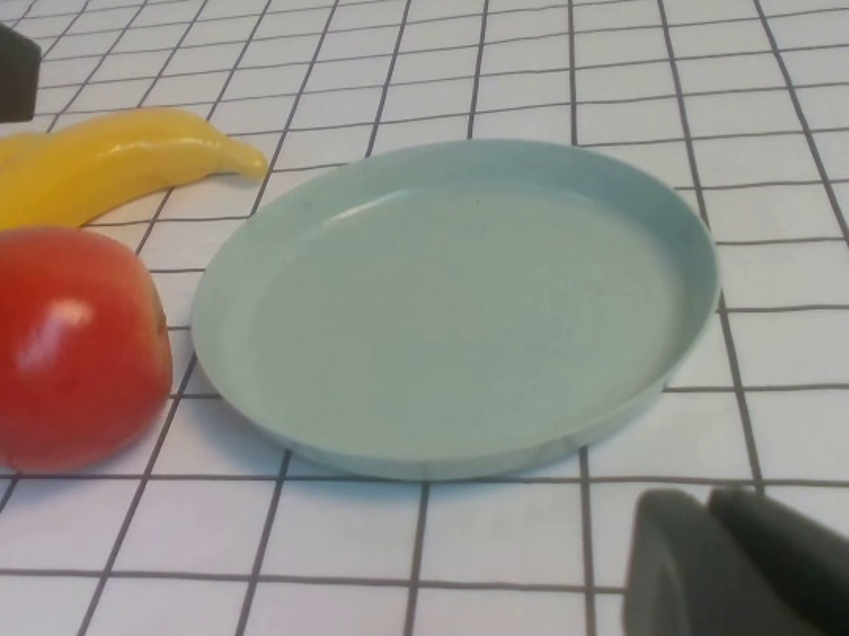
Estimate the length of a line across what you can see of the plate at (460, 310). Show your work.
True span: about 18.9 cm
Edge pixels: (193, 339), (717, 281)
Span in pixels = sqrt((717 - 193)^2 + (339 - 281)^2) = 527 px
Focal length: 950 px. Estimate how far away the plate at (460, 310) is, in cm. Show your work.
Depth = focal length * true span / span in pixels = 950 * 18.9 / 527 = 34.1 cm
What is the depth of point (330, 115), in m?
0.52
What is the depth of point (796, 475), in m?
0.28
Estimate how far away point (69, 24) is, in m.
0.70
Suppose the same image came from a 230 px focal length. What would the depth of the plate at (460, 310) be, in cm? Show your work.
Depth = focal length * true span / span in pixels = 230 * 18.9 / 527 = 8.2 cm
